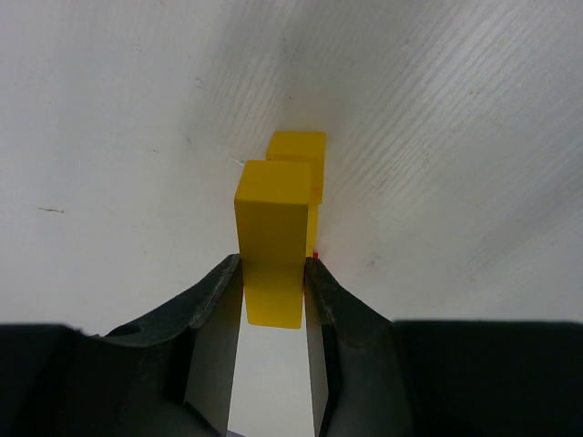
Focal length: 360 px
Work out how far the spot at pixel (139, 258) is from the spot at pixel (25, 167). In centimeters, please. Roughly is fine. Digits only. 8
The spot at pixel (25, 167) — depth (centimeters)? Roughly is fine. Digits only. 20
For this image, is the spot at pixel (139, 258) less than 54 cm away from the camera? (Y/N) Y
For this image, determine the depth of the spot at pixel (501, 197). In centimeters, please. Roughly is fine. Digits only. 18
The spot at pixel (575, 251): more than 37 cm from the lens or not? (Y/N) N
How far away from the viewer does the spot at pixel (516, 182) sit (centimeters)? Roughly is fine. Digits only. 17
